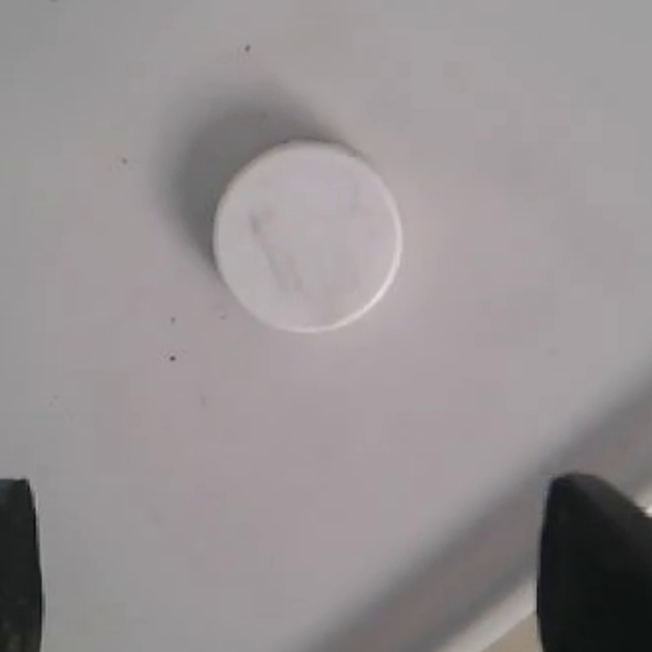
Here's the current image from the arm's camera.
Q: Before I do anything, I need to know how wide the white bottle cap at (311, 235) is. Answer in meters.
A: 0.040
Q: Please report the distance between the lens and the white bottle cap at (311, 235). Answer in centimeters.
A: 20.6
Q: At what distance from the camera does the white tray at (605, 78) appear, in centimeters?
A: 20.7
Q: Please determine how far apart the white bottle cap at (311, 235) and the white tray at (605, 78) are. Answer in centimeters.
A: 7.0
